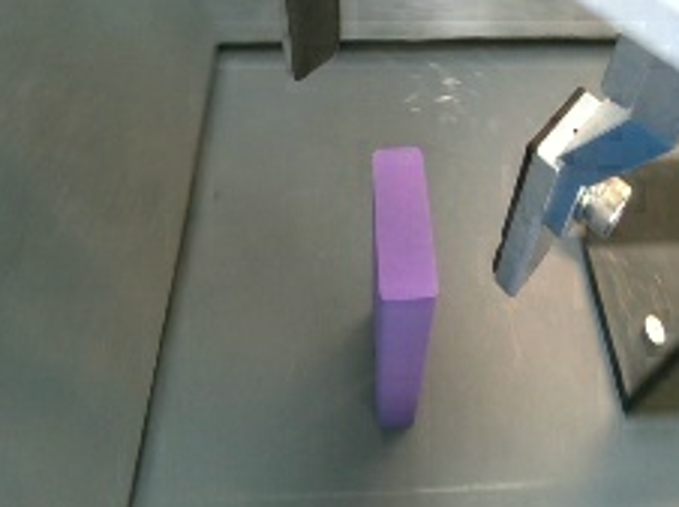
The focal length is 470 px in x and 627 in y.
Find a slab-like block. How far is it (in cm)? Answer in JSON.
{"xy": [404, 250], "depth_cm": 17.1}
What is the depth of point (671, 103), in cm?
8.7
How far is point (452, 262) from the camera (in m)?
0.288
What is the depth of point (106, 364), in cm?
22.8
